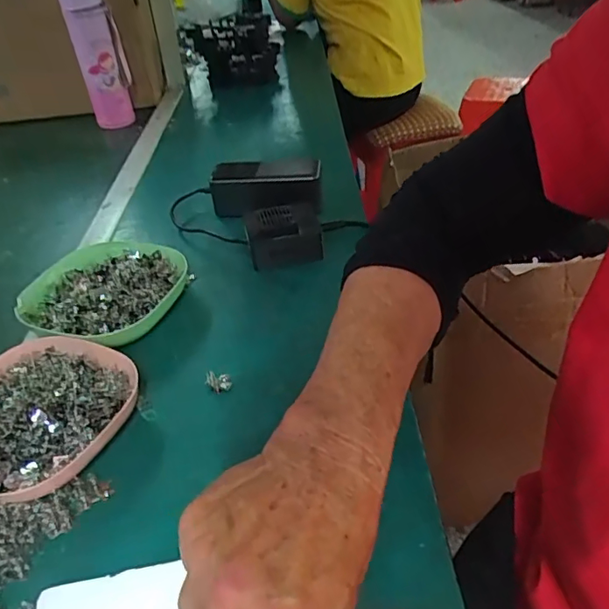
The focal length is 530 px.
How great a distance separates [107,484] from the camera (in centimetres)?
36.4

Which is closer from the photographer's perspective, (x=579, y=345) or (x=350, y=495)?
(x=350, y=495)

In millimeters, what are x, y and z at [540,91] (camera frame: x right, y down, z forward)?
(123, -111, 278)

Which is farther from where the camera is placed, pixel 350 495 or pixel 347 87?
pixel 347 87

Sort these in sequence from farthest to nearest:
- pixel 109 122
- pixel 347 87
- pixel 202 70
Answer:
pixel 347 87 → pixel 202 70 → pixel 109 122

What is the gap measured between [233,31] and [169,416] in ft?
2.950

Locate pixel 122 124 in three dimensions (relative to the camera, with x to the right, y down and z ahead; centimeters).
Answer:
(-32.5, -32.2, 95.5)

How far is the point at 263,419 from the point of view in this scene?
1.324ft

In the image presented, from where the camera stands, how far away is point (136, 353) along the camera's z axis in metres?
0.448

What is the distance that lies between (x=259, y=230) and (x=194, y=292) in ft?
0.323

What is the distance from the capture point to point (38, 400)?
380 millimetres

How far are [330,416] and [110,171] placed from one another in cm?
67.1

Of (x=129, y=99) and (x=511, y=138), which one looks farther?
(x=129, y=99)

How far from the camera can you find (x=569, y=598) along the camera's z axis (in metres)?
0.306

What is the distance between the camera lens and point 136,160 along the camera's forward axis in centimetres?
80.8

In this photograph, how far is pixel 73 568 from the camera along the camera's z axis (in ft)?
1.057

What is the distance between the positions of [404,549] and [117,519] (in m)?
0.184

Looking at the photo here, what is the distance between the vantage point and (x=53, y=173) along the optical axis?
815 millimetres

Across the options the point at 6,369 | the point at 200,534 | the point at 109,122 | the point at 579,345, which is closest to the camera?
the point at 200,534

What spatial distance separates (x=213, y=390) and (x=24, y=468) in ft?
0.460

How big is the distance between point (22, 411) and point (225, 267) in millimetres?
263

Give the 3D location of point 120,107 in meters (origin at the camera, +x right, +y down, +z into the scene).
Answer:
(-0.326, -0.349, 0.945)

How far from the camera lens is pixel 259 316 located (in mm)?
510
